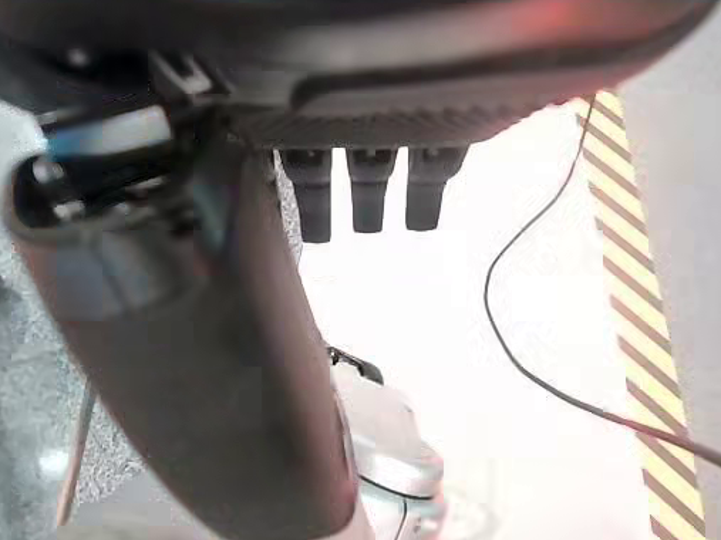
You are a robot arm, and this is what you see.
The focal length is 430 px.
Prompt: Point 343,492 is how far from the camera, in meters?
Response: around 0.098m

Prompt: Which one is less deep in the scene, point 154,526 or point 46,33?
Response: point 46,33

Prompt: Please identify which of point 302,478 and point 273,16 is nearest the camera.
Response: point 273,16

